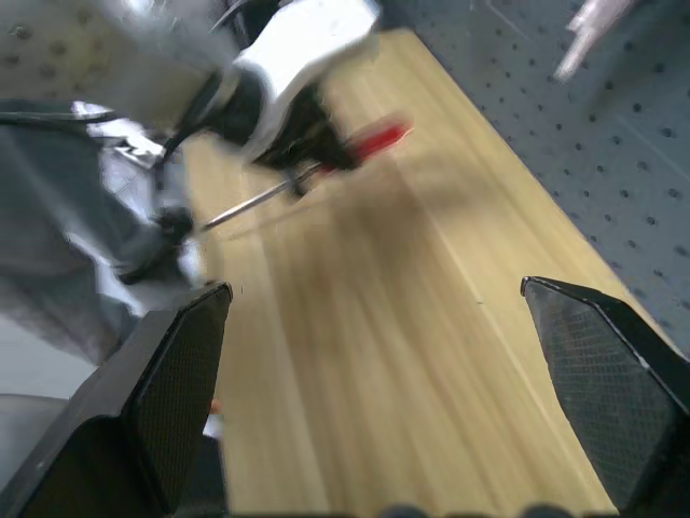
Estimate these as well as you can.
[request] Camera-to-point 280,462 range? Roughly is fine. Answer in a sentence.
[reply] The depth is 25 cm.
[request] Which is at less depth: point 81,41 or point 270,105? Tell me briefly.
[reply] Point 81,41.
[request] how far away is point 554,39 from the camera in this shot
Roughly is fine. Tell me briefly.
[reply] 29 cm.
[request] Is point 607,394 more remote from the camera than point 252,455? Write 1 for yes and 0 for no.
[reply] 0
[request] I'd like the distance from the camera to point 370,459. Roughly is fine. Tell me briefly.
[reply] 25 cm from the camera.
